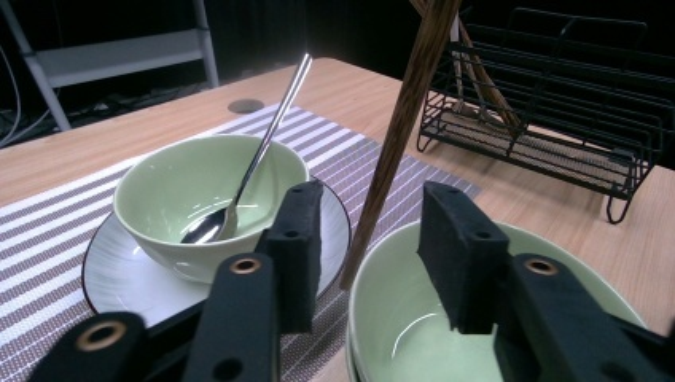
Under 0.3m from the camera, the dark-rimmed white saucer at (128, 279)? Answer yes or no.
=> Yes
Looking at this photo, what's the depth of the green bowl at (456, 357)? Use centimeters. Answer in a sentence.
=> In camera coordinates, the green bowl at (456, 357) has a depth of 19cm.
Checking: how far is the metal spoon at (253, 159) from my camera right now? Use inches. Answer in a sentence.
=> Relative to the camera, the metal spoon at (253, 159) sits at a depth of 10in.
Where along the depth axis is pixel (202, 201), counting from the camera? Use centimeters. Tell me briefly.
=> Pixel (202, 201) is at a depth of 27cm.
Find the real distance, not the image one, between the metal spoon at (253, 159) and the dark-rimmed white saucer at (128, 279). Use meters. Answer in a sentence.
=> The real-world distance between the metal spoon at (253, 159) and the dark-rimmed white saucer at (128, 279) is approximately 0.12m.
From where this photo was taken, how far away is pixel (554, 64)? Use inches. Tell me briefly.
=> The z-distance from the camera to pixel (554, 64) is 12in.
